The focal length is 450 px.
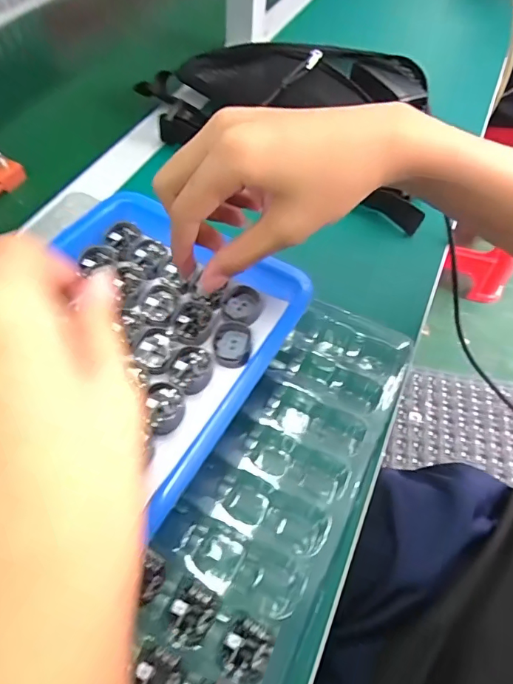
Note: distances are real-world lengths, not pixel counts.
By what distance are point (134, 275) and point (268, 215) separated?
0.413ft

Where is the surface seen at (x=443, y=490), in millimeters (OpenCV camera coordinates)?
(146, 115, 351)

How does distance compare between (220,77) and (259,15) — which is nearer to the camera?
(220,77)

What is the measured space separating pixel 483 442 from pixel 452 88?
800 mm

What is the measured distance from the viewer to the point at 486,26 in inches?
33.92

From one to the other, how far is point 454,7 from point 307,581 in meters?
0.980

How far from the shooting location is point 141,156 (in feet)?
1.484

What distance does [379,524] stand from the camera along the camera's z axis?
0.324 meters

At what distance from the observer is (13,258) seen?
141 millimetres

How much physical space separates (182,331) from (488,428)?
0.790 m

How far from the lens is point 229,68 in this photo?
463mm

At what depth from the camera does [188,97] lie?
1.610ft

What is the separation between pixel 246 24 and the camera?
0.603m

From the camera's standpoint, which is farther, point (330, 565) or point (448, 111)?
point (448, 111)

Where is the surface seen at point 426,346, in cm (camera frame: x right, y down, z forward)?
(44.3, 1.2, 117.5)

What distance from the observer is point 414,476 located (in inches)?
14.37

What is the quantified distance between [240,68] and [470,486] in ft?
1.466

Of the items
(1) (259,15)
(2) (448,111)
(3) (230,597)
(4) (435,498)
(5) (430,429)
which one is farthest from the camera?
(2) (448,111)

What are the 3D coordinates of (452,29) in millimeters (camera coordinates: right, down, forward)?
(373, -597, 862)

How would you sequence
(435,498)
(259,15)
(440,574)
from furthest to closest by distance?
(259,15), (435,498), (440,574)

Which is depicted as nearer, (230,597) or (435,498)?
(230,597)

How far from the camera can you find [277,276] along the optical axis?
312mm

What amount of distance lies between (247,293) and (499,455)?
755 mm
